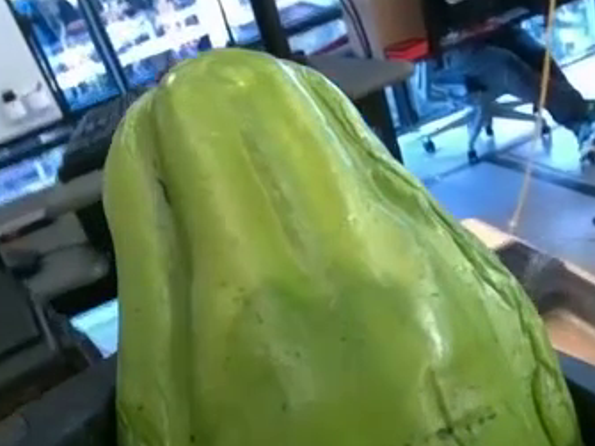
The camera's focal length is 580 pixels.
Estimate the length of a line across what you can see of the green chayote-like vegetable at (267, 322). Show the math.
Actual size ≈ 5.9 cm
Endpoints: (120, 331), (535, 307)
Size in pixels = sqrt((535 - 120)^2 + (331 - 307)^2) = 416 px
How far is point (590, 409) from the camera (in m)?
0.080
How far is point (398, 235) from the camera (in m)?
0.078
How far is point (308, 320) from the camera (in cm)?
7.2
